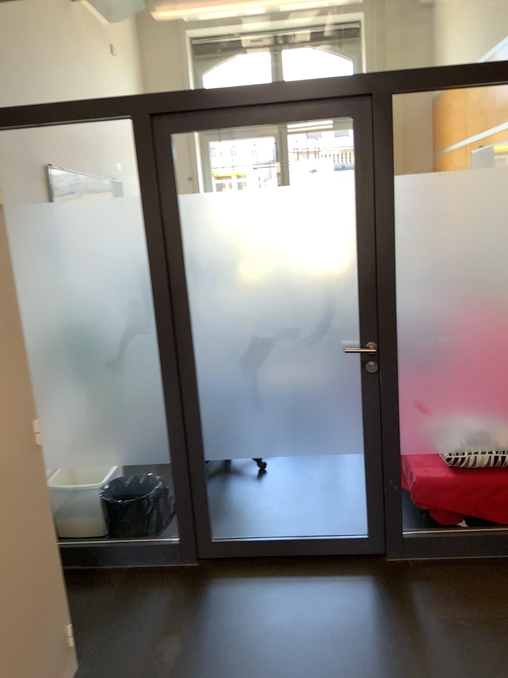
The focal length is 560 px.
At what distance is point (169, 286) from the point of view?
2494mm

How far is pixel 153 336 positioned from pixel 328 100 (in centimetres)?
125

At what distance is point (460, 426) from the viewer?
2555mm

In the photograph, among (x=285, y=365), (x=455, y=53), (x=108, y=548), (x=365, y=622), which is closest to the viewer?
(x=365, y=622)

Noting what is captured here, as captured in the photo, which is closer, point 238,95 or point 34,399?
point 238,95

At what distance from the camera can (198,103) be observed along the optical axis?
2.32m

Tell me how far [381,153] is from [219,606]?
2.00 meters

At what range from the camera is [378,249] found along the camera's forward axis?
94.3 inches

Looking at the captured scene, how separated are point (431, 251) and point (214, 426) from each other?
4.10 feet

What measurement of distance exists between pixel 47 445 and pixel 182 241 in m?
1.18

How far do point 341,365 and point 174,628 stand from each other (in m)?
1.29

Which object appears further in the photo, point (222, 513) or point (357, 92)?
point (222, 513)

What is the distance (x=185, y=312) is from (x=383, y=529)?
1.38 m

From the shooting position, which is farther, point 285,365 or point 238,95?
point 285,365

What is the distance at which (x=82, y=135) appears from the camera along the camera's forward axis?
3971 millimetres

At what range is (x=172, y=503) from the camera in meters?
2.75

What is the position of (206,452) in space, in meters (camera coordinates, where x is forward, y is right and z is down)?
(2.68, -0.22, 0.58)

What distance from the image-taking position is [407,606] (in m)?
2.30

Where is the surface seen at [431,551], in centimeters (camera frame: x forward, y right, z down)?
(259, 82, 101)

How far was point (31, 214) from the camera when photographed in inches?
98.5

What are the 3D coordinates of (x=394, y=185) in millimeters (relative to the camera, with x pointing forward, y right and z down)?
(2359, 591, -611)

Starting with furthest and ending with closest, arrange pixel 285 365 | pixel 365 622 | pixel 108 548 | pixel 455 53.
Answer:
pixel 455 53 > pixel 108 548 > pixel 285 365 > pixel 365 622

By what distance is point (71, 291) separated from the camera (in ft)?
8.34
